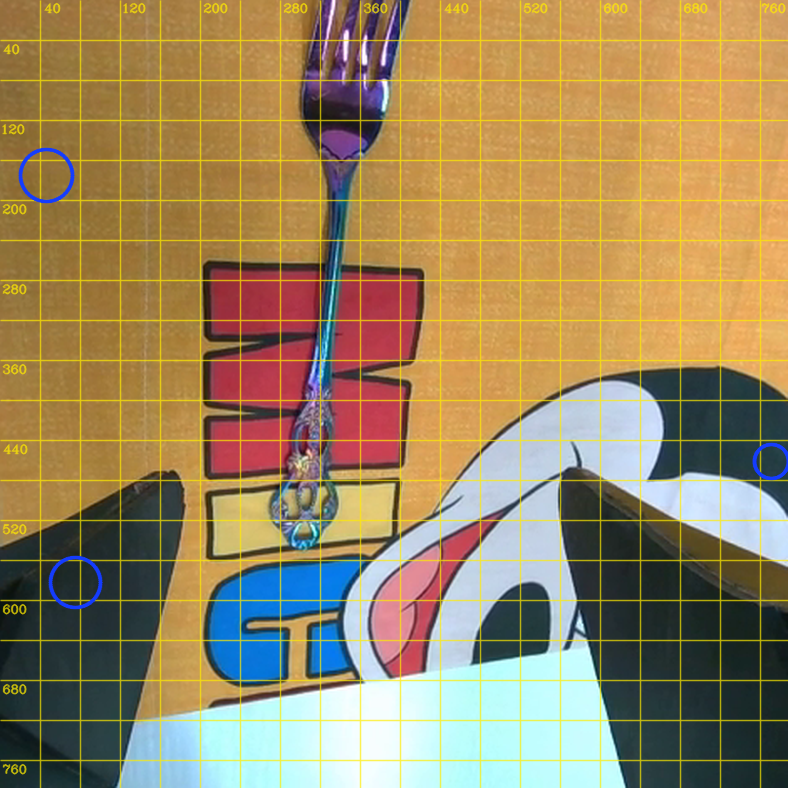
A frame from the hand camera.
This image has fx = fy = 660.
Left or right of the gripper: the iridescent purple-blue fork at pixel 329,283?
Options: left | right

left

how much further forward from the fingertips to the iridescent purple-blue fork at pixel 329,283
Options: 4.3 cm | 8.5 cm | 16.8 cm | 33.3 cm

8.5 cm

